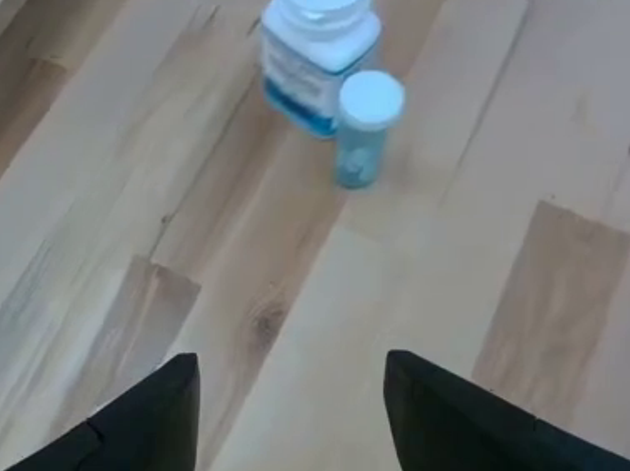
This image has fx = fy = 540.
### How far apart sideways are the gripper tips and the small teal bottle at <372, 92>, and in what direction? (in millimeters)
44 mm to the right

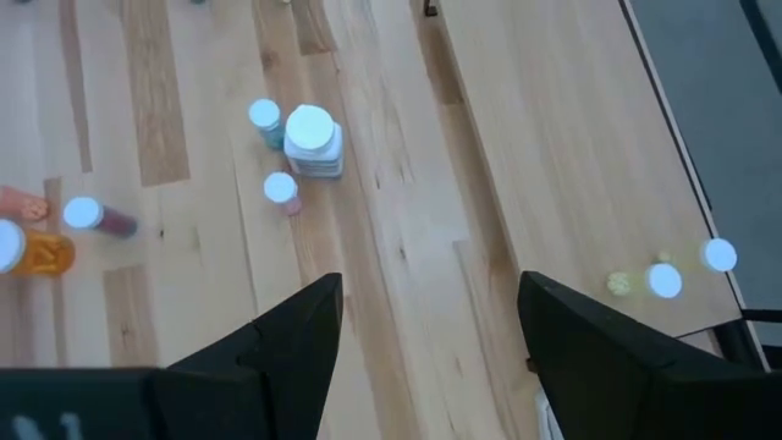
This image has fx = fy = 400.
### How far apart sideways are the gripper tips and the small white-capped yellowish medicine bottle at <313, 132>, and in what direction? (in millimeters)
79 mm to the left

